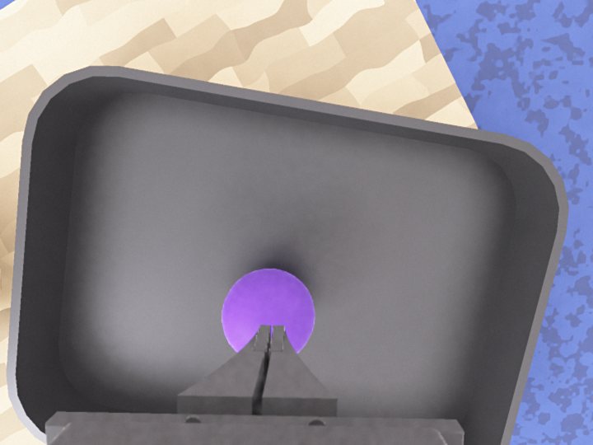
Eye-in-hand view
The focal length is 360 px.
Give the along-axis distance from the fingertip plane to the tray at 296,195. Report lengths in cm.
That'd be 8cm.
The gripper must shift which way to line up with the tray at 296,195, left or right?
Hmm, right.
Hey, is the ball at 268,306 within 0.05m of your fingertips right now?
yes
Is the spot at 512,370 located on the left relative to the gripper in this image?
no
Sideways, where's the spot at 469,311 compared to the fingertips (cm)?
Best guess: 13cm to the right.
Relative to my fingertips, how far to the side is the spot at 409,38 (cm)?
Roughly 8cm to the right.
